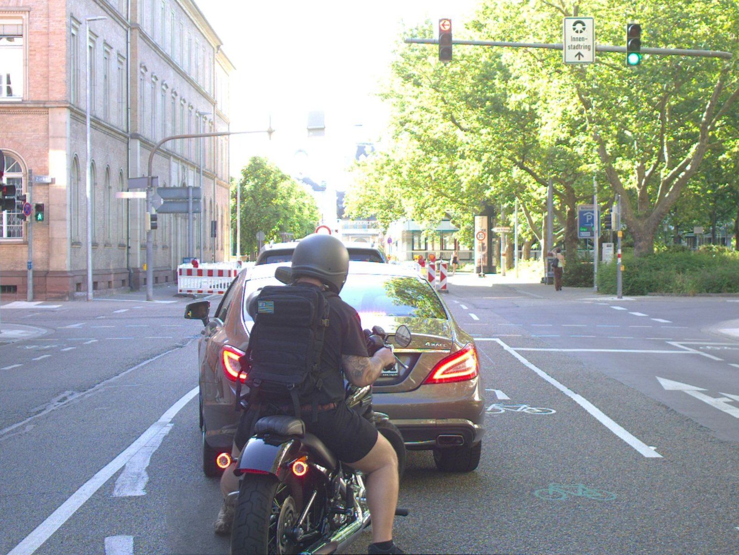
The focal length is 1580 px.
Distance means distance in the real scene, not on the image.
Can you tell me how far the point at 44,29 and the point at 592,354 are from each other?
29216 millimetres

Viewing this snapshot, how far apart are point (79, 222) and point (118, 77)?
8700 millimetres

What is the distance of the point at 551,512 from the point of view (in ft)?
30.6

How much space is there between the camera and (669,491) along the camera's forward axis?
10164mm

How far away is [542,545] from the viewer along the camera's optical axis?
8316 mm

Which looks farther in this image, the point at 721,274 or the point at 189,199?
the point at 189,199

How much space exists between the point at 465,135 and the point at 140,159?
2109 cm

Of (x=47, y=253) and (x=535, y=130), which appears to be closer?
(x=47, y=253)

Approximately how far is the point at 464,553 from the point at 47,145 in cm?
4200

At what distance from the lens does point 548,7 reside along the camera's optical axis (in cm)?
5150

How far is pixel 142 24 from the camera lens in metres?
60.0

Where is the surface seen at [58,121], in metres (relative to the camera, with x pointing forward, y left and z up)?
(48.39, 9.51, 4.73)

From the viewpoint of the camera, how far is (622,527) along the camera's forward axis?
8803 millimetres

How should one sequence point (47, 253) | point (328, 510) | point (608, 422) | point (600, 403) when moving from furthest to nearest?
point (47, 253)
point (600, 403)
point (608, 422)
point (328, 510)

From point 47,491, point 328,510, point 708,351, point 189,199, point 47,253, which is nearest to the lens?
point 328,510

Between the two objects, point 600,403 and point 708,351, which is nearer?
point 600,403

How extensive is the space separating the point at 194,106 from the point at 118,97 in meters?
19.5

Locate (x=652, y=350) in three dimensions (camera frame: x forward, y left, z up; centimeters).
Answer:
(2490, -446, -114)

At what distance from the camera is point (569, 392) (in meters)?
17.0

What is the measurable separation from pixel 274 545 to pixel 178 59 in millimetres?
64081

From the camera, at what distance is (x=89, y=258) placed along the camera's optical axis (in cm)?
4990

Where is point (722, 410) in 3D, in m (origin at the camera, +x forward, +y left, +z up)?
(15.54, -3.47, -1.29)

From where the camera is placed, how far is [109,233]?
53951mm
